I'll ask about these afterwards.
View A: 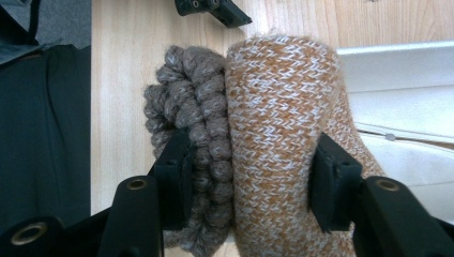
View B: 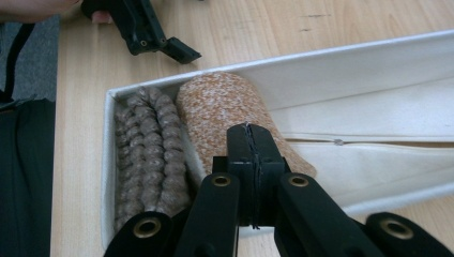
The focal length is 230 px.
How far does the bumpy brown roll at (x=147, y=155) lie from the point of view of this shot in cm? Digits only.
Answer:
13.5
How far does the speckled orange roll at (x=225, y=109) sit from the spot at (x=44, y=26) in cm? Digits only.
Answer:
127.6
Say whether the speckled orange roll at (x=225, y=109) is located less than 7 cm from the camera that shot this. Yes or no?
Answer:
no
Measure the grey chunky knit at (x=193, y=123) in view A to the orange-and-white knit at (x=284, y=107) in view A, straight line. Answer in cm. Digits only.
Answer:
3.7
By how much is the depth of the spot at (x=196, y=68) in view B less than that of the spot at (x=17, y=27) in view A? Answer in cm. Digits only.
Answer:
12.6
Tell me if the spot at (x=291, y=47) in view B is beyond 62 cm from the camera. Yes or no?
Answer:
no
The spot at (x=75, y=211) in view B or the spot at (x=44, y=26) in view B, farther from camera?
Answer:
spot at (x=44, y=26) in view B
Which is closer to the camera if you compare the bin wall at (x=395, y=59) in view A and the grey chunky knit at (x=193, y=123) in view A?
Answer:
grey chunky knit
